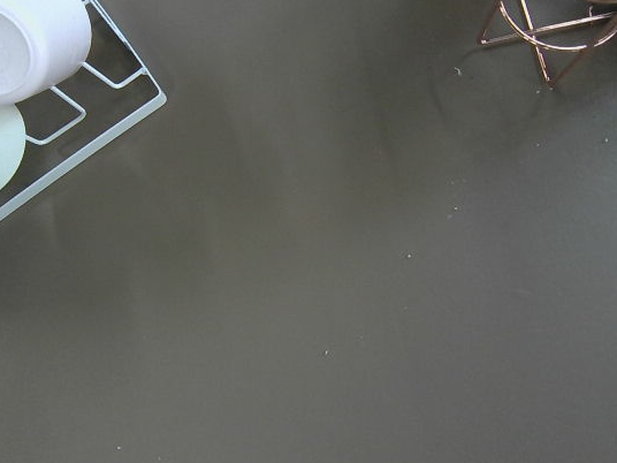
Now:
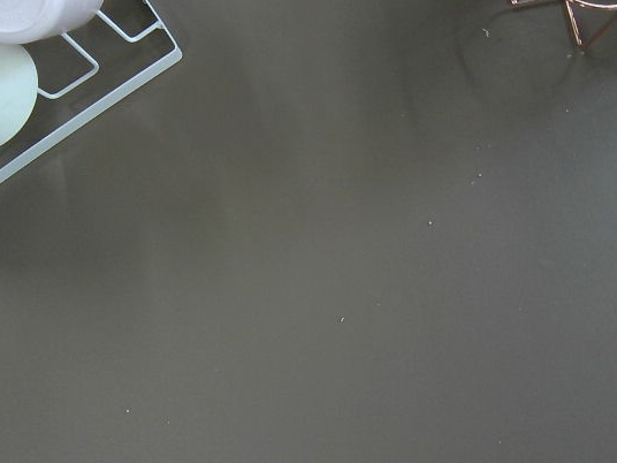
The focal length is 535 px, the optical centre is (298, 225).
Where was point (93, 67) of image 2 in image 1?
[80, 113]
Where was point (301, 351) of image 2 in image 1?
[287, 386]
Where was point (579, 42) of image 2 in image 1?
[547, 78]
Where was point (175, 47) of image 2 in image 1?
[159, 92]
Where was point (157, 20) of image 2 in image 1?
[141, 66]
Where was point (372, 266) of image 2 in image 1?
[354, 300]
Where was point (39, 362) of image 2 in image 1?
[32, 402]
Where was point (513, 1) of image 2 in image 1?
[483, 41]
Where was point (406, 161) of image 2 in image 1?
[385, 197]
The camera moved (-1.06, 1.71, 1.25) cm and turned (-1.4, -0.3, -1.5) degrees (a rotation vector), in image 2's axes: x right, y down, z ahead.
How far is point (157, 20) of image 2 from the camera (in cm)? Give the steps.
Match in image 1: (141, 66)
Lens distortion: small
Corrected for the turn = (141, 66) rotated by (1.4, 0.3, 1.5) degrees = (147, 48)
Parallax in y = 48 - 20 = 28 px
Pixels from centre = 48 - 225 = -177 px
Depth = (focal length * move down - pixels from centre * move ahead) / parallax = (535 * 1.71 - (-177) * 1.25) / 28 = (914.85 - (-221.25)) / 28 = 1136.1 / 28 = 40.6 cm
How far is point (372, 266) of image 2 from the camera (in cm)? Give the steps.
Match in image 1: (354, 300)
Lens distortion: small
Corrected for the turn = (354, 300) rotated by (1.4, 0.3, 1.5) degrees = (355, 288)
Parallax in y = 288 - 266 = 22 px
Pixels from centre = 288 - 225 = 63 px
Depth = (focal length * move down - pixels from centre * move ahead) / parallax = (535 * 1.71 - 63 * 1.25) / 22 = (914.85 - 78.75) / 22 = 836.1 / 22 = 38.0 cm
